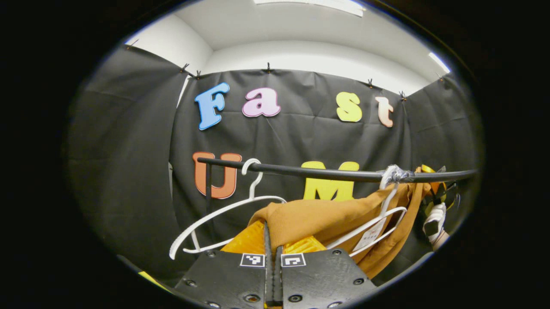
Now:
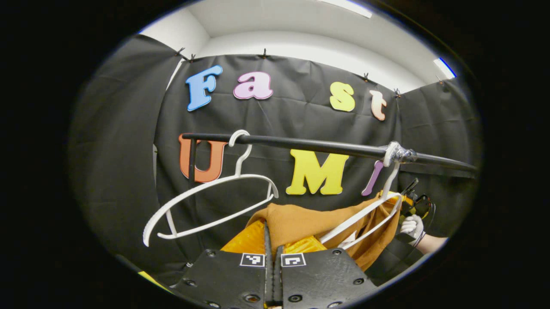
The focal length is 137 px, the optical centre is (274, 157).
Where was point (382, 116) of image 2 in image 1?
[390, 123]
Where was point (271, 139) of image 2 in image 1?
[280, 168]
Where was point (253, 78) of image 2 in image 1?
[260, 94]
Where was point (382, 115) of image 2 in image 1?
[389, 121]
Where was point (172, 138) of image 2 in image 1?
[187, 156]
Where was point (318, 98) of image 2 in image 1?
[325, 111]
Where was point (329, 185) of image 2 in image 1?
[340, 196]
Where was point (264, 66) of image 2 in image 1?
[269, 81]
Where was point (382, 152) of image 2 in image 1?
[379, 177]
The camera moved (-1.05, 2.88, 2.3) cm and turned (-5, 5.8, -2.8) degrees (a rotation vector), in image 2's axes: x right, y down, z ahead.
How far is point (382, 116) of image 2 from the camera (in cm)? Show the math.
Same point in image 1: (390, 123)
Lens distortion: too large to triangulate
Depth by eye ≈ 66.4 cm
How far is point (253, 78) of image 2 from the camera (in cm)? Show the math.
Same point in image 1: (260, 94)
Lens distortion: too large to triangulate
Depth by eye ≈ 64.3 cm
